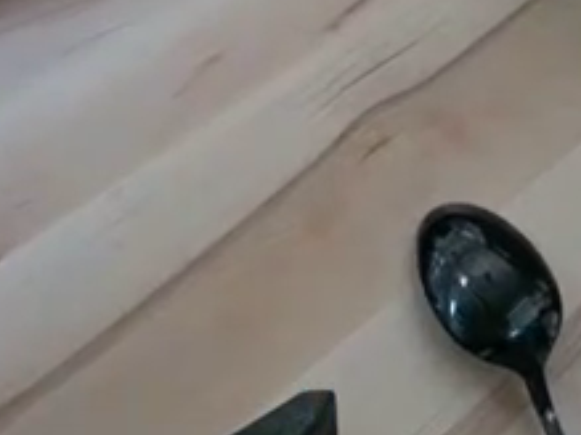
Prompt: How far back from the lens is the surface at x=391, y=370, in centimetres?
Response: 27.2

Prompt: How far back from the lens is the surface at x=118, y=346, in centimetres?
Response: 27.7

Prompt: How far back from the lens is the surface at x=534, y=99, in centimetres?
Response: 31.1

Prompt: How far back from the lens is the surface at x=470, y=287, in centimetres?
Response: 26.9

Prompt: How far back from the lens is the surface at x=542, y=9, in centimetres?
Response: 32.7

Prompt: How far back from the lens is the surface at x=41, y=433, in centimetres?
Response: 26.6

